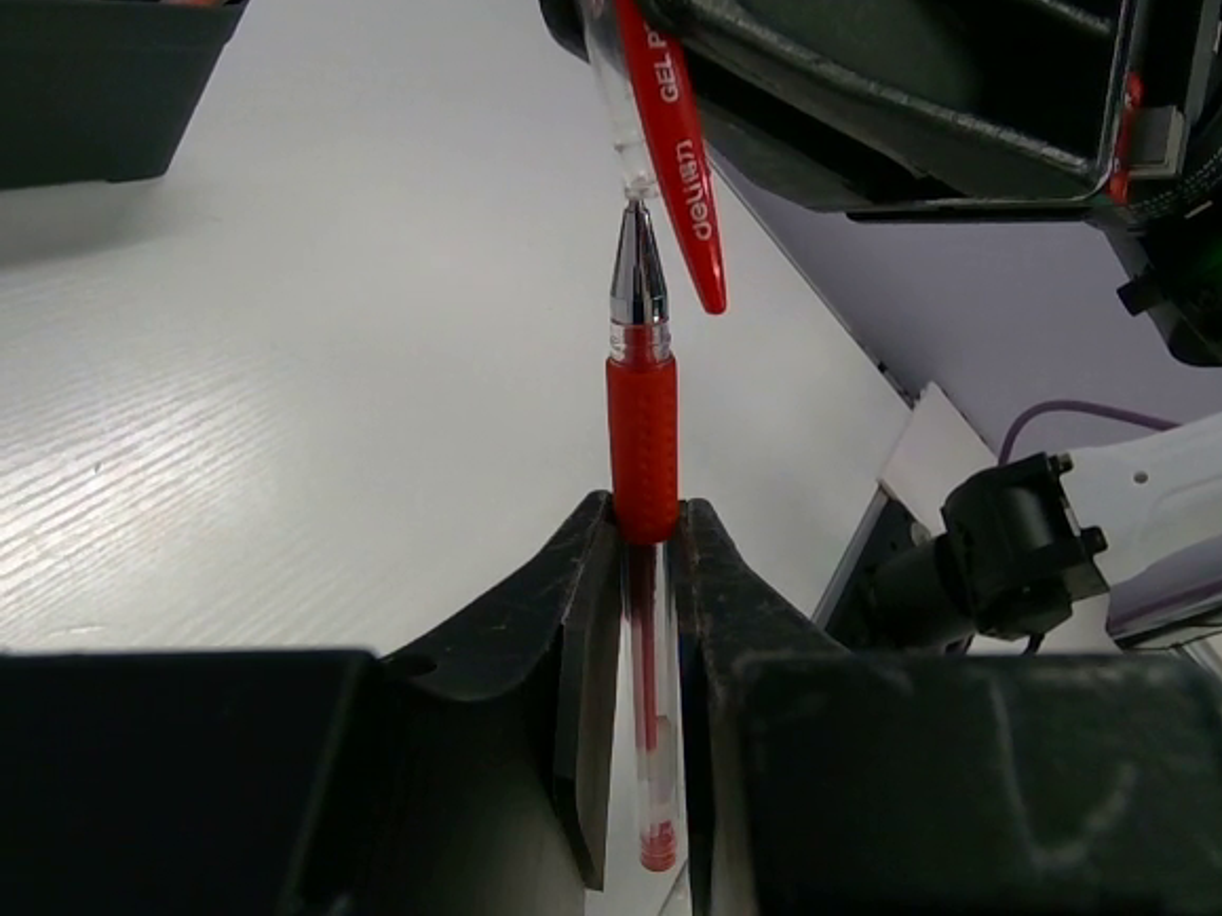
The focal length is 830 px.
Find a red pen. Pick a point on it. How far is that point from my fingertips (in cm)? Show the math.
Where the fingertips would meet: at (649, 511), depth: about 14.9 cm
Red pen: at (636, 60), depth: about 9.4 cm
Ahead = object depth - fingertip depth = 9.4 - 14.9 = -5.5 cm
Right of the fingertips: about 0.1 cm
Down from the fingertips: about -5.7 cm
Total distance = sqrt(ahead^2 + right^2 + down^2) = sqrt((-5.5)^2 + 0.1^2 + (-5.7)^2) = 7.9 cm
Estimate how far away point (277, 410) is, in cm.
33.6
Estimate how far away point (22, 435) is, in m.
0.272
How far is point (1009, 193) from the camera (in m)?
0.132
